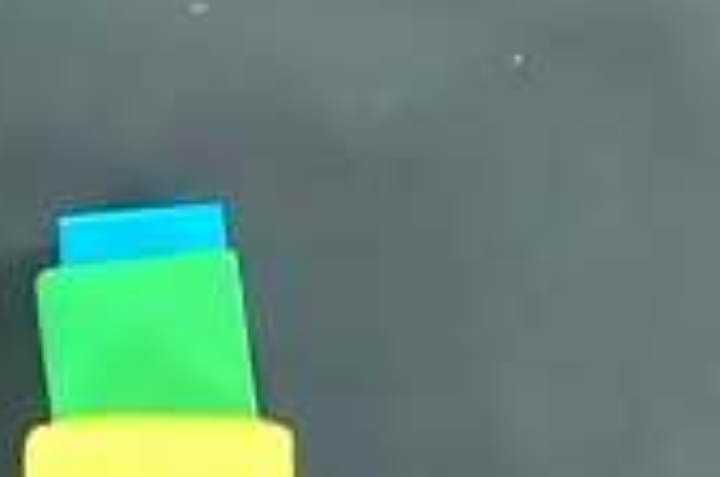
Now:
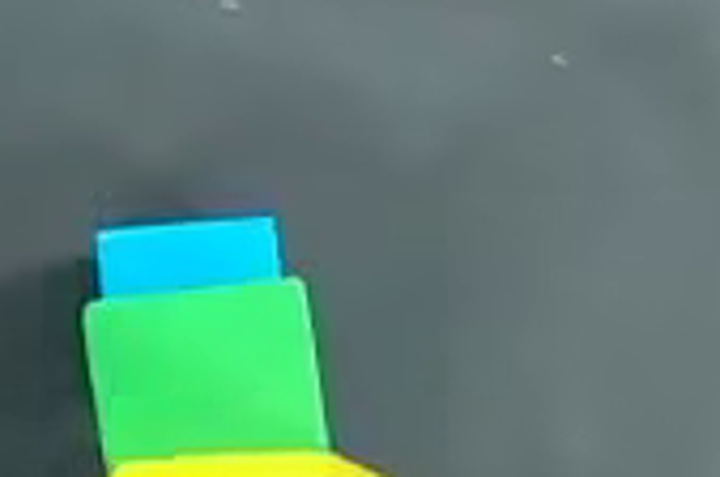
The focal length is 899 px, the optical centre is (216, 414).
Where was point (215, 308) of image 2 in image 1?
[150, 278]
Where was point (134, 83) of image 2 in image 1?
[106, 82]
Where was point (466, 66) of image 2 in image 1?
[424, 64]
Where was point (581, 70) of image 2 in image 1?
[538, 68]
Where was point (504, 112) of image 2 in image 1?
[461, 109]
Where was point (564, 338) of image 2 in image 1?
[516, 325]
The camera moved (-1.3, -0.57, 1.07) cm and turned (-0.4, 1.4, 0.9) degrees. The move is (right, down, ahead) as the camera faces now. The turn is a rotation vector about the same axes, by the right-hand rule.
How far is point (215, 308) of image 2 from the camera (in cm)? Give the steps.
Match in image 1: (150, 278)
Lens distortion: small
Without the rotation = (150, 278) rotated by (0.4, -1.4, -0.9) degrees = (126, 273)
Disparity in x = 126 − 215 = -89 px
Pixels from centre = 126 − 216 = -90 px
Depth = (focal length × move right − pixels from centre × move ahead) / disparity = (899 × (-1.3) − (-90) × 1.07) / (-89) = (-1168.7 − (-96.3)) / (-89) = -1072.4 / (-89) = 12.0 cm
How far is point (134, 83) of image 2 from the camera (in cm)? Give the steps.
Match in image 1: (106, 82)
Lens distortion: too large to triangulate
Depth by eye ≈ 17.6 cm
